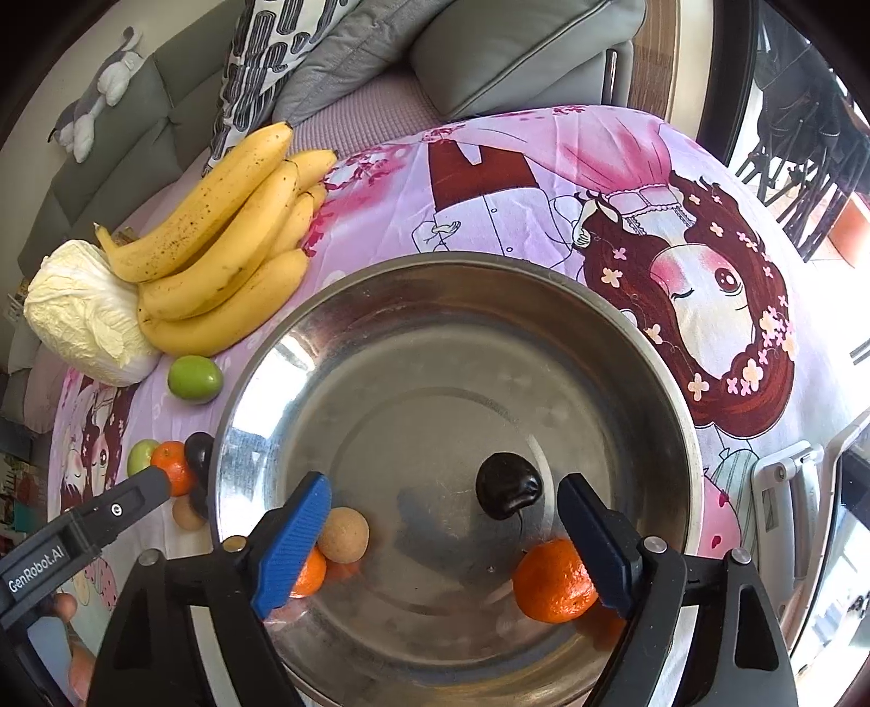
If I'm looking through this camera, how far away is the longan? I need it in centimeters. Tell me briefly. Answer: I'd estimate 13.7 centimetres.
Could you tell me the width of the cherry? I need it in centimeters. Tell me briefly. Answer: Close to 2.9 centimetres.
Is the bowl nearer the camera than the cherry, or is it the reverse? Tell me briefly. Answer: It looks like the cherry is nearer.
